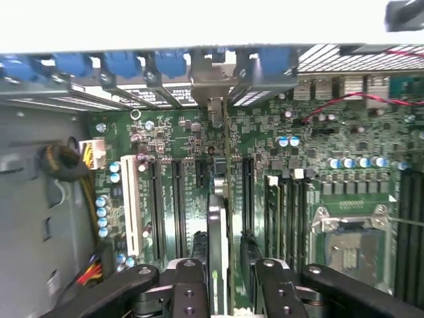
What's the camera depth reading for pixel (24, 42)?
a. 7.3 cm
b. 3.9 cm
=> a
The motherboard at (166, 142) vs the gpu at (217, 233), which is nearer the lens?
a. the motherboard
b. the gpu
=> b
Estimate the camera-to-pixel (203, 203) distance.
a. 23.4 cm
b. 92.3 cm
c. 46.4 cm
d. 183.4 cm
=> a
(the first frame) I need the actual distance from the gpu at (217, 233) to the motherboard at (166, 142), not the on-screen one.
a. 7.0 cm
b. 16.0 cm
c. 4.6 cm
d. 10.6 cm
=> d
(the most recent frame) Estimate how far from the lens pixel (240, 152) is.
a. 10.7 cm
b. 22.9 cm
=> b
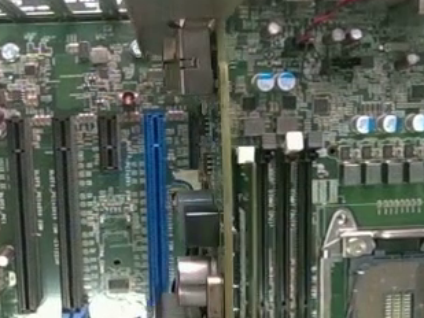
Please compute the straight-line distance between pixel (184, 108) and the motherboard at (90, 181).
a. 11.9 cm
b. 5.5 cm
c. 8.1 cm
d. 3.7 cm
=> b
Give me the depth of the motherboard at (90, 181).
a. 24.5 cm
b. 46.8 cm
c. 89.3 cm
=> a
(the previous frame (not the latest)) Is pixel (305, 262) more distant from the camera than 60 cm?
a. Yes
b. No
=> b
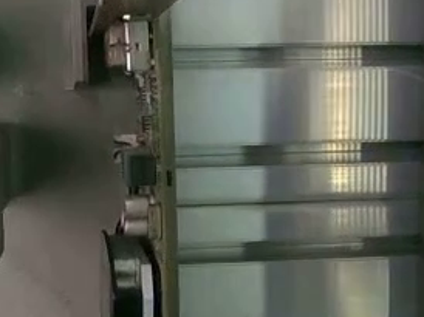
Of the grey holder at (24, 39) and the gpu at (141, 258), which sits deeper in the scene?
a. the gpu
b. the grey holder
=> b
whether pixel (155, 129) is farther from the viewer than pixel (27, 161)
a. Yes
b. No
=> b
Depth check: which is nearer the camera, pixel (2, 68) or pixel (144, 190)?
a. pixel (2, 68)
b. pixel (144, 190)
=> b
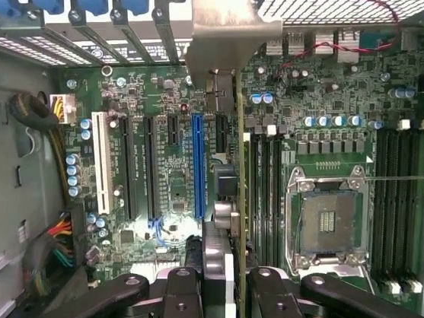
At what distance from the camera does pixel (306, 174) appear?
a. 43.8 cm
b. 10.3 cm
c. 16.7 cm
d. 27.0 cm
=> d
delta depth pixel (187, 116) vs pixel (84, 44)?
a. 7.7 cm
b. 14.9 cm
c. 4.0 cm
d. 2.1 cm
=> a
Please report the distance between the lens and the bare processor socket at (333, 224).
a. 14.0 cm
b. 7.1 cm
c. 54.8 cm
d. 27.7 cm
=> d
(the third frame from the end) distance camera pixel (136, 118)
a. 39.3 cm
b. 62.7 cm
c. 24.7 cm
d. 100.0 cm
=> c
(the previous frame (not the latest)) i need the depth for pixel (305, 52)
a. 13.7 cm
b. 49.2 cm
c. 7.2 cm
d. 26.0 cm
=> d
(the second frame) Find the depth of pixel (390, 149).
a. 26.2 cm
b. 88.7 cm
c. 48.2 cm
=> a
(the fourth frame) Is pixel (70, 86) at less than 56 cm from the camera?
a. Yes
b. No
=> a
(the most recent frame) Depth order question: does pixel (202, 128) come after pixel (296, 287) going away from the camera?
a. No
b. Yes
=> b
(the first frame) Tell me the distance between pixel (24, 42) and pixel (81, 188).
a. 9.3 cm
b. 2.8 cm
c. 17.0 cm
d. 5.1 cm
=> c
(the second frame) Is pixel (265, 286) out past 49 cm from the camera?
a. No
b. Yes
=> a
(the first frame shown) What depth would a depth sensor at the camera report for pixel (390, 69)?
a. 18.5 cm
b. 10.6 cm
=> a
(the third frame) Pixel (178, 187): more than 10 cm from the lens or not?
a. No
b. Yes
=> b
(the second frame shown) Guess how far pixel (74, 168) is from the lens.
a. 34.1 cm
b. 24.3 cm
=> b
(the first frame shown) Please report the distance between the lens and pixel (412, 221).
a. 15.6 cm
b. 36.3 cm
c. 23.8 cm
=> c
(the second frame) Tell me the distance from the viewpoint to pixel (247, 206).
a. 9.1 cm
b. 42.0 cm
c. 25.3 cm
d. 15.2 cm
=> c
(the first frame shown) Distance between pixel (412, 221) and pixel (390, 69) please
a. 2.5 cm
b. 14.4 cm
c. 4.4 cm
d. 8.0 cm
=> b
